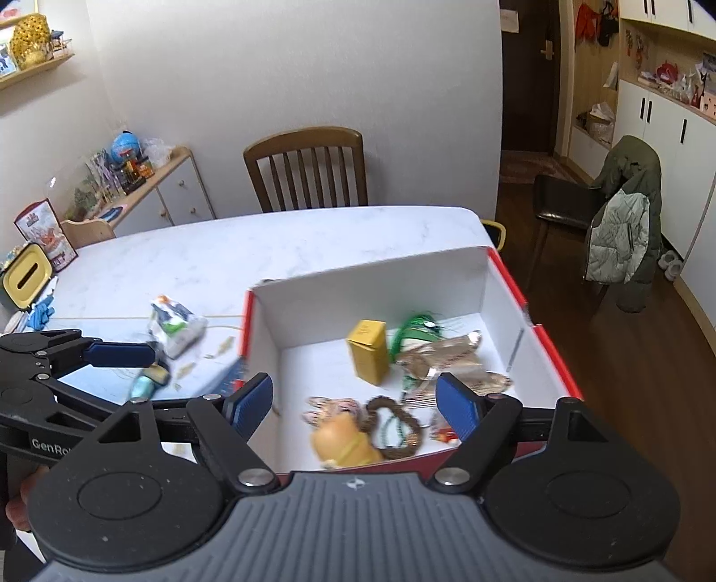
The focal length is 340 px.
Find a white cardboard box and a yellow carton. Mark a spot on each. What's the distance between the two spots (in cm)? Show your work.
White cardboard box: at (299, 322), depth ~ 40.1 cm
Yellow carton: at (366, 340), depth ~ 32.6 cm
Offset across the image ~ 7.9 cm
Depth offset = 40.1 - 32.6 = 7.5 cm
Distance = sqrt(offset across the image**2 + depth offset**2) = sqrt(7.9**2 + 7.5**2) = 10.9 cm
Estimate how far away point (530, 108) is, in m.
2.27
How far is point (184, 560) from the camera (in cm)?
3.2
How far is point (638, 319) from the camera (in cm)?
119.6
